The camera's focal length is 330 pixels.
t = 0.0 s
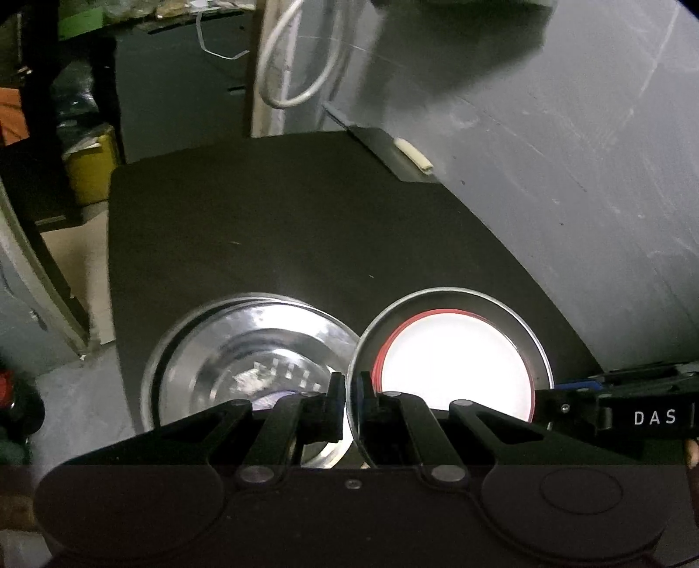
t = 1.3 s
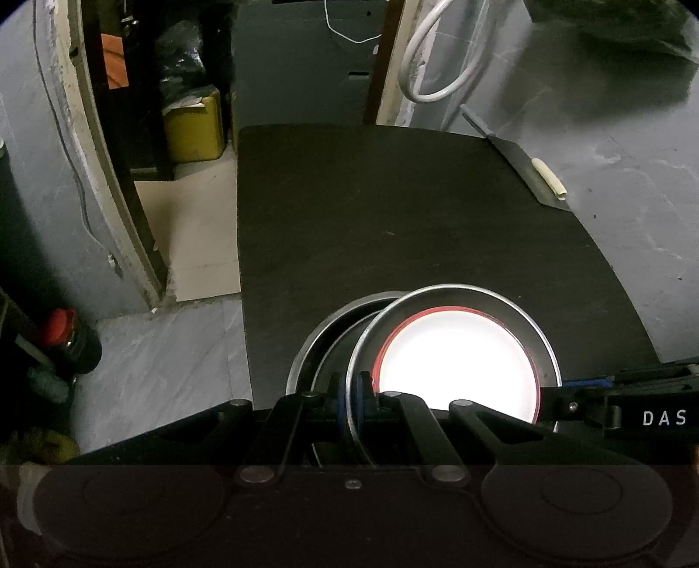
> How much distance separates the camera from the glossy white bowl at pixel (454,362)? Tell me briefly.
Looks like 0.169 m.
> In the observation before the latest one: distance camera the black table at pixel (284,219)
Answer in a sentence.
It's 0.364 m away.
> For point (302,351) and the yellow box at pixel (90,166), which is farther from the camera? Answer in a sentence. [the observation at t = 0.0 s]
I'd go with the yellow box at pixel (90,166).
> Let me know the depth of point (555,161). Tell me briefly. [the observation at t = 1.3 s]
About 0.439 m from the camera.
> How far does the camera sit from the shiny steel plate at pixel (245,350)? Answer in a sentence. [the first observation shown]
I'd estimate 0.242 m.
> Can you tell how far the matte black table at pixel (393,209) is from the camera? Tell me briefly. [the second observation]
Estimated at 0.336 m.
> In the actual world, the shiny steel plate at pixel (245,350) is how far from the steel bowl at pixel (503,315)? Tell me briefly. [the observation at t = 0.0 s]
Just about 0.186 m.
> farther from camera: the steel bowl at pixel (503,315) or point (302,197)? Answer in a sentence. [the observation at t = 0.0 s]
Point (302,197) is more distant.
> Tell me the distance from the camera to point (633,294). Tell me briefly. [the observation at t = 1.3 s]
0.341 m.
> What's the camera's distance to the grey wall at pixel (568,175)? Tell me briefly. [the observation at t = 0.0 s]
Around 0.323 m.
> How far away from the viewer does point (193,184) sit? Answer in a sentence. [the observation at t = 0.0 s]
It's about 0.369 m away.
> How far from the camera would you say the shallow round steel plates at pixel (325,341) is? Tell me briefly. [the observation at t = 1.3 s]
Roughly 0.212 m.
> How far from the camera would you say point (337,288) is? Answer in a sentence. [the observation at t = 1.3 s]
The depth is 0.270 m.
